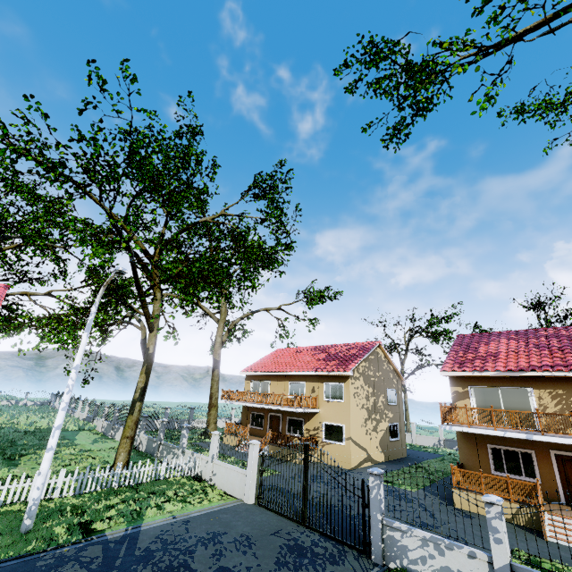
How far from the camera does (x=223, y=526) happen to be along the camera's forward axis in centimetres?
1064

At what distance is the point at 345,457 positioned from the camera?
21047 millimetres

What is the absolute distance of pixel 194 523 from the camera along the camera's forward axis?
10773mm

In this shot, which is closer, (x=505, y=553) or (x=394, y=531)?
(x=505, y=553)

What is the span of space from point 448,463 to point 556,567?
17.5 metres

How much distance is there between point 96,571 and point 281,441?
16.8 meters

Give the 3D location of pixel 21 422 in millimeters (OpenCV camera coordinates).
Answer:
(-25524, 13172, 27641)

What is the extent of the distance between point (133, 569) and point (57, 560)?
223 centimetres

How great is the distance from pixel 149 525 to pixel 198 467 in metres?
6.07

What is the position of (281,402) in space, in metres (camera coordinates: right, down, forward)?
(-0.40, 9.38, 23.00)

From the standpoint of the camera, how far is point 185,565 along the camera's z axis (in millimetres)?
8180

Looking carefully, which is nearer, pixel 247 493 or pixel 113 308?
pixel 247 493

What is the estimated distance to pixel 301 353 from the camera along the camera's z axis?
30594 mm

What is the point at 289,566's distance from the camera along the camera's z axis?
848cm

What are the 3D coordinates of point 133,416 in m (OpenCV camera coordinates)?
(-8.74, 7.51, 16.41)

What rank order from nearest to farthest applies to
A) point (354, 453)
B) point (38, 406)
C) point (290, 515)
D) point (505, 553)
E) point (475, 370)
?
point (505, 553), point (290, 515), point (475, 370), point (354, 453), point (38, 406)

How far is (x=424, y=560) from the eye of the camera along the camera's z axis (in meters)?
8.31

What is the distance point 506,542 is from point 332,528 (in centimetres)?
619

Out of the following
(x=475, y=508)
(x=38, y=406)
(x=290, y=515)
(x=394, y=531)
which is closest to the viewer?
(x=394, y=531)

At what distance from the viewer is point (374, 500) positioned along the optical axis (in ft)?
31.4

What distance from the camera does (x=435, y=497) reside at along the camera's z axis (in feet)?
51.7

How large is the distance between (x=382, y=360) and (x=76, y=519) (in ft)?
79.2

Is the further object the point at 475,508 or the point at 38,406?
the point at 38,406
